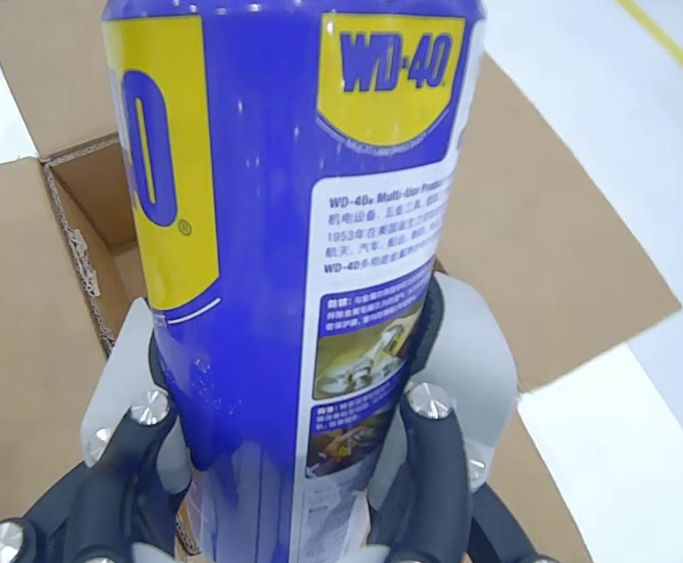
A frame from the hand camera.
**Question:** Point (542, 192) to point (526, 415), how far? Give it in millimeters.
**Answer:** 250 mm

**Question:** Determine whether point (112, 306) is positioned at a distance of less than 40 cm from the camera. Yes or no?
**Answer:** yes

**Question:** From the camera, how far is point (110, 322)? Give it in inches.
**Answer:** 10.7 in

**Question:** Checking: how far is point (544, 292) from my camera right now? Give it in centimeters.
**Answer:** 30.1 cm

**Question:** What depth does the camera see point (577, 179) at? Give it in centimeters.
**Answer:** 31.8 cm

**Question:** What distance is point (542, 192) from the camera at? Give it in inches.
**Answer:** 12.5 in

